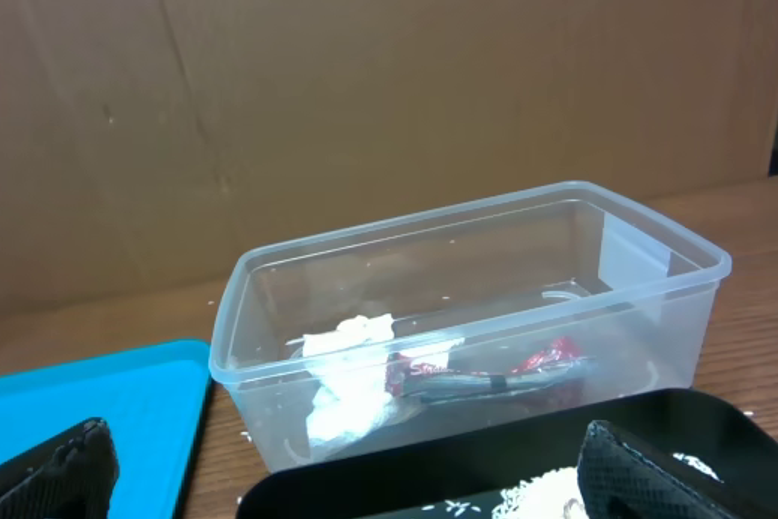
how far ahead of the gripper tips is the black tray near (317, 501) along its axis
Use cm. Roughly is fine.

Roughly 13 cm.

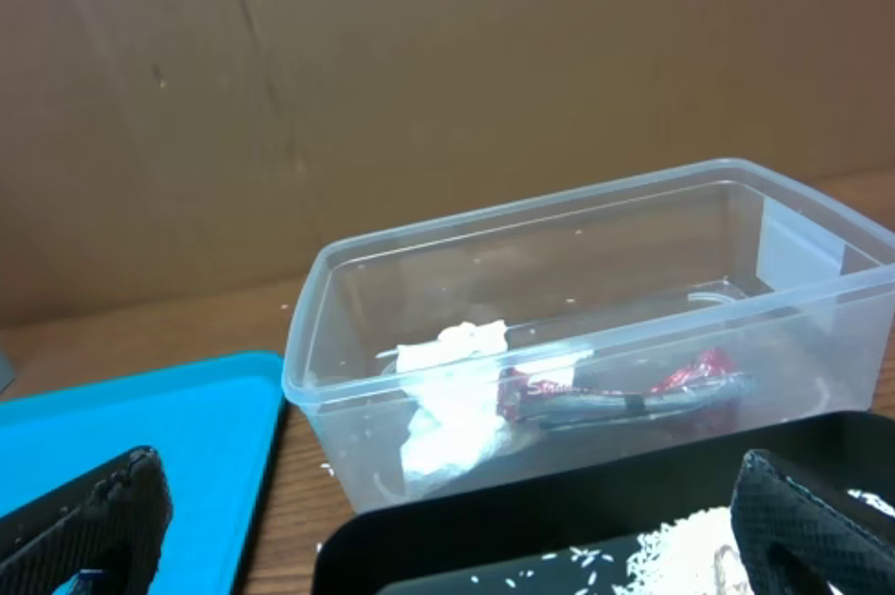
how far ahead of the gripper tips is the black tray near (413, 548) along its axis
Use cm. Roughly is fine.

Roughly 13 cm.

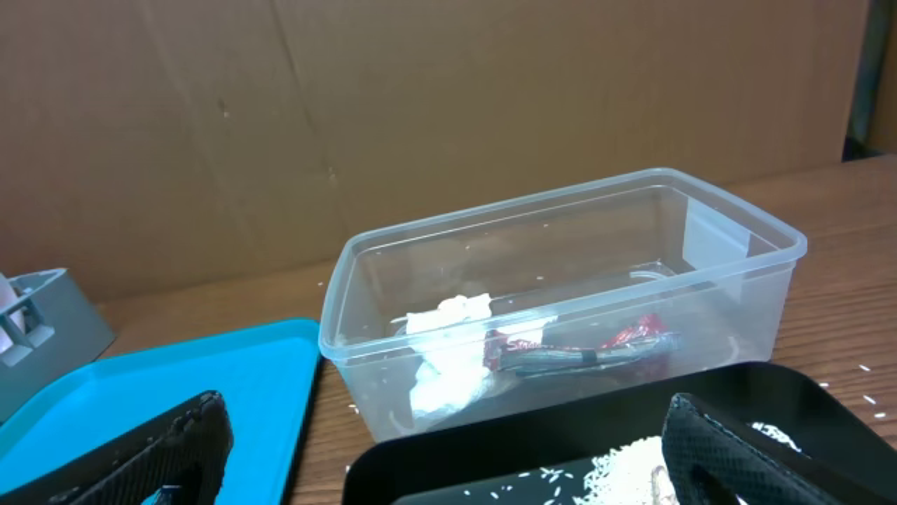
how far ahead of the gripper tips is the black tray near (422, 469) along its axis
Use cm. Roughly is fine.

Roughly 13 cm.

